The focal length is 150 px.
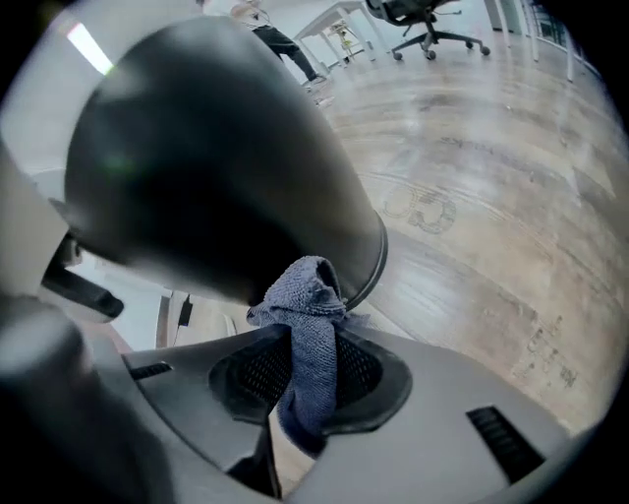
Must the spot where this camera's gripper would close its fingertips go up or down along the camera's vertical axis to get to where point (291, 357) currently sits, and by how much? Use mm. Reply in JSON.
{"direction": "down", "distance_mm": 19}

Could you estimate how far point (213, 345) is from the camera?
0.061 metres

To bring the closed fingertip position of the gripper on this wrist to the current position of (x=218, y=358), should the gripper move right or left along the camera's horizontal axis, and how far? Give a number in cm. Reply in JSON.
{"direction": "left", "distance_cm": 3.4}

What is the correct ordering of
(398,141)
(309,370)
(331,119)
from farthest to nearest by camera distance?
(331,119), (398,141), (309,370)

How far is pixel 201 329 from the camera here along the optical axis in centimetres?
42.9

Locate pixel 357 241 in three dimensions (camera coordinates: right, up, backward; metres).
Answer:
(0.044, 0.007, -0.138)

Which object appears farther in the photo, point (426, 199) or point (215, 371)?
point (426, 199)

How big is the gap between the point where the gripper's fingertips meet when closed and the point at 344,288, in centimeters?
6.9

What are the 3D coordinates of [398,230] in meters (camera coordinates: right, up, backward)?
(0.123, 0.026, -0.191)

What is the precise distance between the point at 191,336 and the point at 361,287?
71.7 centimetres

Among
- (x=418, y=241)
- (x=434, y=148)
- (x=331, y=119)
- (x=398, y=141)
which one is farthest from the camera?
(x=331, y=119)

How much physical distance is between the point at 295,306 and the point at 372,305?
0.130 m

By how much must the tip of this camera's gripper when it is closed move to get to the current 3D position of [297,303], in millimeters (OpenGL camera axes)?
(-1, 21, 21)

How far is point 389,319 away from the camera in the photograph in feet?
0.513

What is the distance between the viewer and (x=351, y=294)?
0.176 meters

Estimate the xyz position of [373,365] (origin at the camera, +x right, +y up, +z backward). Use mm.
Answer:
(28, -53, -55)

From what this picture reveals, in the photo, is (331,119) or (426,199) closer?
(426,199)

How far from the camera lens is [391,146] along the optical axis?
0.844ft

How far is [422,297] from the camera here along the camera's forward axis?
0.472ft

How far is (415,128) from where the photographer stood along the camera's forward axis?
0.237 m

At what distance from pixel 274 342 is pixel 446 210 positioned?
9.60 inches

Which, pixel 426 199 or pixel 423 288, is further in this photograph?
pixel 426 199

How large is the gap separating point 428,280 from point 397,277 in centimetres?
3.7

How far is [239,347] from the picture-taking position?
0.062 m

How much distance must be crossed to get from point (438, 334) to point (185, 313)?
860 millimetres

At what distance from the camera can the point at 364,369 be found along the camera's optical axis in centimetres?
6.0
